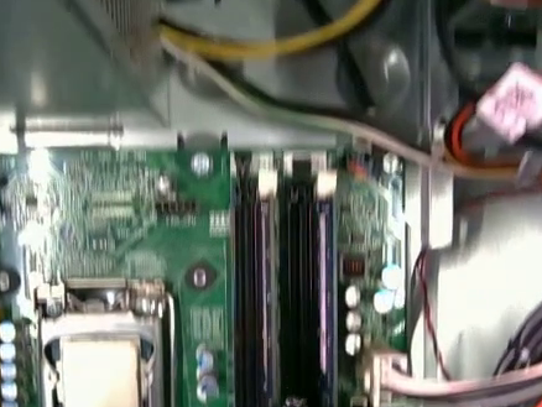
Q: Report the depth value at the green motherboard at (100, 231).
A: 18.4 centimetres
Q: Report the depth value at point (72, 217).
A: 18.4 centimetres
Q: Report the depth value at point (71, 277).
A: 18.3 centimetres
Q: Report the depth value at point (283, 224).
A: 18.5 centimetres
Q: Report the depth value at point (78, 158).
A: 18.5 centimetres
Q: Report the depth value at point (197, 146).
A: 19.6 centimetres
